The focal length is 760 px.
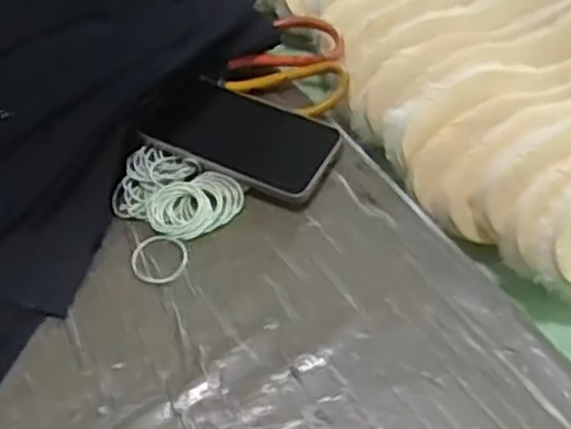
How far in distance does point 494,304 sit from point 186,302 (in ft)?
0.680

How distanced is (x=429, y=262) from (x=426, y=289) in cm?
2.2

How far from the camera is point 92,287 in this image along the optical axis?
54.1 centimetres

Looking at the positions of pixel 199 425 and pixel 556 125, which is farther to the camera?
pixel 556 125

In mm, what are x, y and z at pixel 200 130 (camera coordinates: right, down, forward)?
(-69, -67, 608)

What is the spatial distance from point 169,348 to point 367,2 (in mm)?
375

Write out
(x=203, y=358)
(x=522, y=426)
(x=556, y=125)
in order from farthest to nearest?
(x=556, y=125), (x=203, y=358), (x=522, y=426)

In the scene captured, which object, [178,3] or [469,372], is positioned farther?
[178,3]

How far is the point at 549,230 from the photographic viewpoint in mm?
508

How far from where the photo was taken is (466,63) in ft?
2.028

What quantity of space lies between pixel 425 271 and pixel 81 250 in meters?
0.250

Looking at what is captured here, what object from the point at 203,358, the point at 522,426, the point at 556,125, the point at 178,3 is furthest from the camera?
the point at 178,3

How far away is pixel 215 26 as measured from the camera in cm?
66.2

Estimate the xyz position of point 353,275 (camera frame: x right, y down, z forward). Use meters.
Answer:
(0.047, 0.042, 0.529)

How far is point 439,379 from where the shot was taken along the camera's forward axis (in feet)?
1.554

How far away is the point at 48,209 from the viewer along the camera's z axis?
566mm

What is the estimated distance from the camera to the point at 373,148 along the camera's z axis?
62.8 centimetres

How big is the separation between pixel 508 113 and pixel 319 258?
0.181 m

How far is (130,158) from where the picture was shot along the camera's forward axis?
600mm

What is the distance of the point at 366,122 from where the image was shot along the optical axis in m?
0.629

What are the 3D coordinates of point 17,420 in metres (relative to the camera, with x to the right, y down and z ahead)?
(-0.173, 0.133, 0.481)

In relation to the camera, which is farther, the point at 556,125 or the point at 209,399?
the point at 556,125

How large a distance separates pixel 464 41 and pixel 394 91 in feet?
0.249
